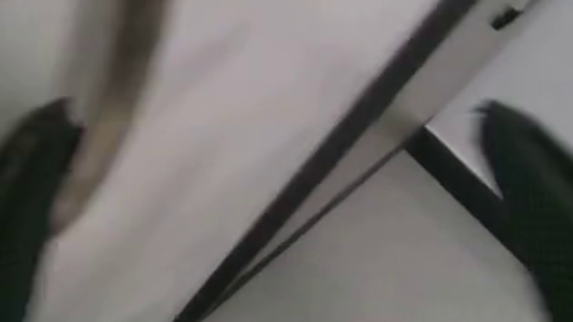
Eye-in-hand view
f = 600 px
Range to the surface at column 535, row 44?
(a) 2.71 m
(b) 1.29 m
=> b
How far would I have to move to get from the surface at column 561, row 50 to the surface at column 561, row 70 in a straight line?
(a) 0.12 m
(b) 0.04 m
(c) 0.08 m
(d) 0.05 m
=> d
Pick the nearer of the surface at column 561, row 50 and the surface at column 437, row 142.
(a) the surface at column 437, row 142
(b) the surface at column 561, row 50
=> b
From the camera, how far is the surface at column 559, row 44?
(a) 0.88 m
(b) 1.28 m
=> b
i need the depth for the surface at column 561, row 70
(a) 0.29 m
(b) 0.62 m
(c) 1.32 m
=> c
